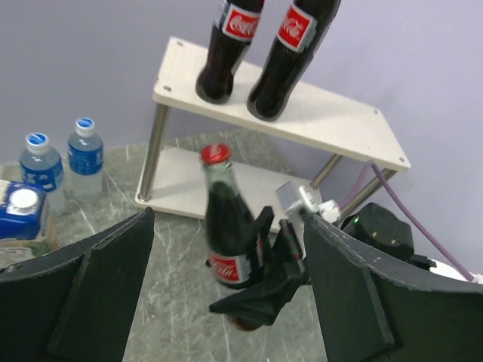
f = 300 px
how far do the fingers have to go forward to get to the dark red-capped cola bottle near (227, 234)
For the fingertips to be even with the dark red-capped cola bottle near (227, 234), the arm must advance 2.8 in.
